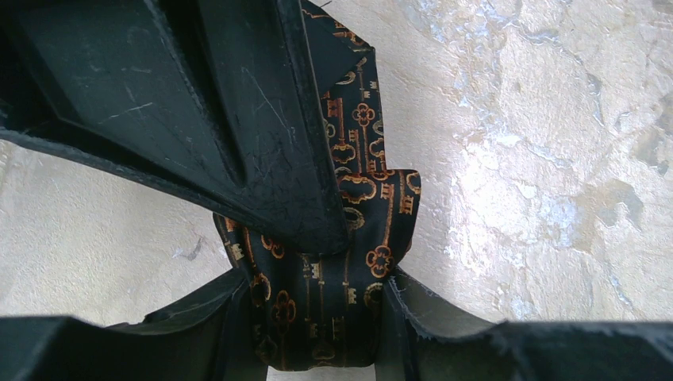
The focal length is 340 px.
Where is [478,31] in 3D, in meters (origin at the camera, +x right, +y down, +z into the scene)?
(0.069, -0.080, 0.170)

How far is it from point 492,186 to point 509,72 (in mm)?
58

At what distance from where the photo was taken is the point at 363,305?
0.111 m

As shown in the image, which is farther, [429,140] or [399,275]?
[429,140]

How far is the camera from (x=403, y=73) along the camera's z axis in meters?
0.169

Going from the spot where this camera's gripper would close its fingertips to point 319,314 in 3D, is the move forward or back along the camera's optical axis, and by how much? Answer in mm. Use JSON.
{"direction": "back", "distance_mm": 38}

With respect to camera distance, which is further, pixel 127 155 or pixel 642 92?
pixel 642 92

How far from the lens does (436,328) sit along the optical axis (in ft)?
0.202

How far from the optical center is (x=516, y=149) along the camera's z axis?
162 millimetres

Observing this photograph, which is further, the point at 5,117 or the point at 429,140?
the point at 429,140

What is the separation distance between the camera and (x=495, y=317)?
5.96 inches

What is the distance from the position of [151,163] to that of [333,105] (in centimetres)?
9.7

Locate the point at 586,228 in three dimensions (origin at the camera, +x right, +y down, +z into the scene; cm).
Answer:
(11.2, 1.7, 15.5)

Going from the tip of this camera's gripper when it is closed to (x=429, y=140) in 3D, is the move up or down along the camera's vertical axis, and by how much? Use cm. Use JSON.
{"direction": "up", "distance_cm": 4.9}

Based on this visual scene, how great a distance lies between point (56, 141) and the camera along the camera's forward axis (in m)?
0.071

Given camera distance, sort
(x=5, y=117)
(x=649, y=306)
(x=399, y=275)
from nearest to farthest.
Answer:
(x=5, y=117)
(x=399, y=275)
(x=649, y=306)

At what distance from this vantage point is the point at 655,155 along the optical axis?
15.9cm

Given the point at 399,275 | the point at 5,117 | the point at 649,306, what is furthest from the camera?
the point at 649,306

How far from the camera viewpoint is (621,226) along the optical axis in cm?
15.5

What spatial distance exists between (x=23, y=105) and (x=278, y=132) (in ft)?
0.165

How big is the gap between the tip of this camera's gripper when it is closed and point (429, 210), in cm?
5.2

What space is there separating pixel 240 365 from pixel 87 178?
0.136 m

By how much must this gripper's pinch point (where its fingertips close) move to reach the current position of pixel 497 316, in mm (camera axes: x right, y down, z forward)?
(77, 31, 3)

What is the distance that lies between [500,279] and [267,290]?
10.5 centimetres

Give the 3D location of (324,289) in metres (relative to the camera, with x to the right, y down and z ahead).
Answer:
(-0.005, 0.031, 0.110)

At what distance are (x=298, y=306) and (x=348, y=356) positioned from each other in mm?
25

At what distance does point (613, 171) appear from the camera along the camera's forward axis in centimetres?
15.8
